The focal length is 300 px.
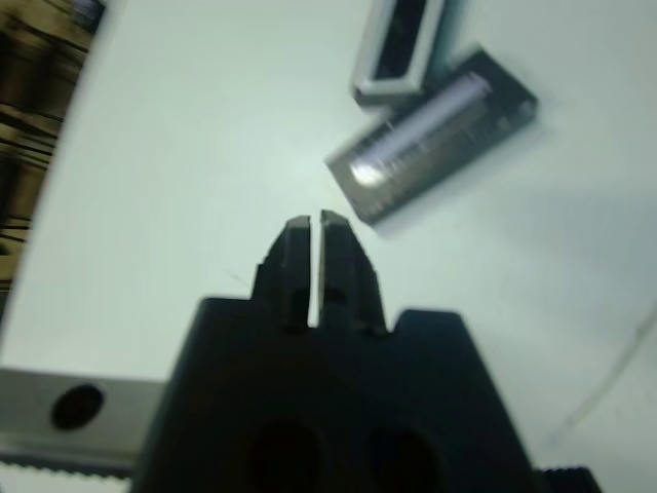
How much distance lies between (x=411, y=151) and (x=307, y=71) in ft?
0.49

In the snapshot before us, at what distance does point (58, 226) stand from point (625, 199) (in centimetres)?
64.8

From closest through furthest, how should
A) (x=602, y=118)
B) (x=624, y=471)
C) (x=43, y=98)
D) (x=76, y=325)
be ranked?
(x=624, y=471)
(x=602, y=118)
(x=76, y=325)
(x=43, y=98)

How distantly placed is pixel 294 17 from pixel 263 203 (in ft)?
0.62

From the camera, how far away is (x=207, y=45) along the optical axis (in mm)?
355

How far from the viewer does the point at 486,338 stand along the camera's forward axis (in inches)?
6.73

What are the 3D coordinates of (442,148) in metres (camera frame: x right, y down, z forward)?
(0.078, -0.061, 0.183)

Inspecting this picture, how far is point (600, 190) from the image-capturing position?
155 millimetres

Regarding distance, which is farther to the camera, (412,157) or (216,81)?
(216,81)

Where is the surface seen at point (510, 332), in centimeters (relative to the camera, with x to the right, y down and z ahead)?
(10.8, 4.6, 16.5)

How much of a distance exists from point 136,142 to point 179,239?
173 millimetres

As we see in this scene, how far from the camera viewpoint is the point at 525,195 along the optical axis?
17.3cm

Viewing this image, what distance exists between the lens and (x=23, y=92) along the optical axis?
1975mm

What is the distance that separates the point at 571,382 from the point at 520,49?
0.20 meters

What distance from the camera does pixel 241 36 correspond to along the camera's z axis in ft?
1.08

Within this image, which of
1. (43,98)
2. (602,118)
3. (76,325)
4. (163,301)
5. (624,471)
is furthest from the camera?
(43,98)

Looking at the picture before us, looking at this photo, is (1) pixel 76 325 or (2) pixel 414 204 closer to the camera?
(2) pixel 414 204

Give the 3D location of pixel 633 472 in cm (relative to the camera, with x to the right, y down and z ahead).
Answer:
(15.1, 10.6, 13.0)

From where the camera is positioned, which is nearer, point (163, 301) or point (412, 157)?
point (412, 157)

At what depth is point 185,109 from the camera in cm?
35.6

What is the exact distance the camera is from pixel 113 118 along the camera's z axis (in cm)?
43.6

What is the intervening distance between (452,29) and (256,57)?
0.19 m

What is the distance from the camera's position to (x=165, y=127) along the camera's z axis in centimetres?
37.0
